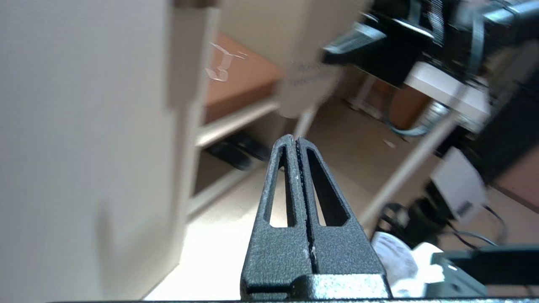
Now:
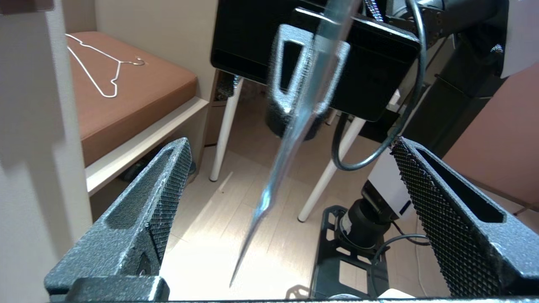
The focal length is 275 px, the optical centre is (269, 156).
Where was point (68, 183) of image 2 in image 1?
[191, 131]
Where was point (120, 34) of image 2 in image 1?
[233, 32]
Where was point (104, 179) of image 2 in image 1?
[205, 141]
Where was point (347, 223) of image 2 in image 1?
[405, 219]
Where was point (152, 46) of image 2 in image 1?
[256, 45]
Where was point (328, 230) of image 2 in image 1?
[383, 222]
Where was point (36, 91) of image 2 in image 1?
[193, 60]
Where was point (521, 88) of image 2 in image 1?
out of view
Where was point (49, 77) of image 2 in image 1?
[202, 52]
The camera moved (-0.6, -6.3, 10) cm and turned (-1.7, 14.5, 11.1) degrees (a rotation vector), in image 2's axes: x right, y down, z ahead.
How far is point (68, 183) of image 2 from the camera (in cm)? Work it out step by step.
Same point in image 1: (191, 131)
Lens distortion: small
With the camera's turn undone = (191, 131) rotated by (1.7, -14.5, -11.1) degrees = (103, 144)
Shift in y = 144 - 183 = -39 px
Pixels from centre = 144 - 156 = -12 px
Depth = (focal length * move down - pixels from centre * move ahead) / shift = (275 * (-6.3) - (-12) * 10) / (-39) = (-1732.5 - (-120)) / (-39) = -1612.5 / (-39) = 41.3 cm
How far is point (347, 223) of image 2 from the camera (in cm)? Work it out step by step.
Same point in image 1: (405, 219)
Lens distortion: small
With the camera's turn undone = (405, 219) rotated by (1.7, -14.5, -11.1) degrees = (334, 187)
Shift in y = 187 - 223 = -36 px
Pixels from centre = 187 - 156 = 31 px
Depth = (focal length * move down - pixels from centre * move ahead) / shift = (275 * (-6.3) - 31 * 10) / (-36) = (-1732.5 - 310) / (-36) = -2042.5 / (-36) = 56.7 cm
